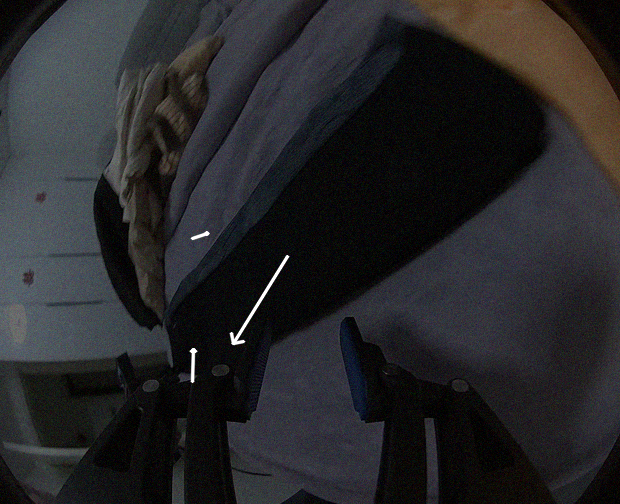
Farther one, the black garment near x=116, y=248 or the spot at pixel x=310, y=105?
the black garment near x=116, y=248

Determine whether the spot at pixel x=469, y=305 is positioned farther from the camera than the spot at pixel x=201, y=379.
yes

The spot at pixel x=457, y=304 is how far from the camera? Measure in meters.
approximately 0.102 metres

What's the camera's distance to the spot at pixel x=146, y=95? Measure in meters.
approximately 0.378 metres

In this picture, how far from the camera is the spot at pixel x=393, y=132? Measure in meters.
approximately 0.132 metres

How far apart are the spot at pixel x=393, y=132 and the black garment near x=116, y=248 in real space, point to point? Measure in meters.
approximately 0.769 metres

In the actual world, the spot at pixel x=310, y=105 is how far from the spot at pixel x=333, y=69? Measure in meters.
approximately 0.045 metres

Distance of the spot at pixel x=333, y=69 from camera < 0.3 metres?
yes

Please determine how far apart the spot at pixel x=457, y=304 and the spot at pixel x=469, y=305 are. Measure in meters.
approximately 0.007 metres

